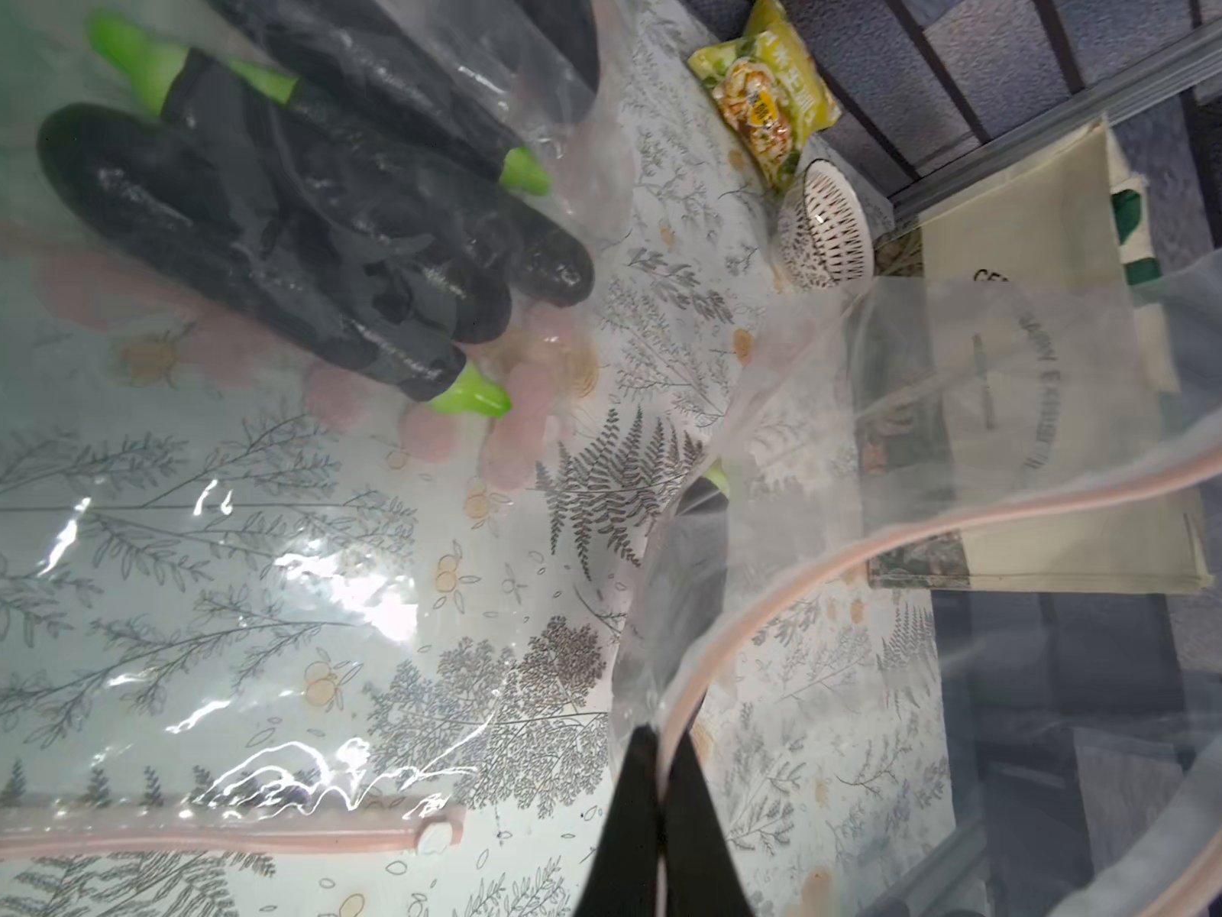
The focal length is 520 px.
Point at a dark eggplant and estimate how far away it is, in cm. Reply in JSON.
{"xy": [189, 212], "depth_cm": 17.0}
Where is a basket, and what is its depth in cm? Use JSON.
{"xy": [809, 256], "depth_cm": 41.6}
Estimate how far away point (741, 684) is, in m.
0.367
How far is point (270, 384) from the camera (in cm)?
21.1
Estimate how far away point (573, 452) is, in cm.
30.3
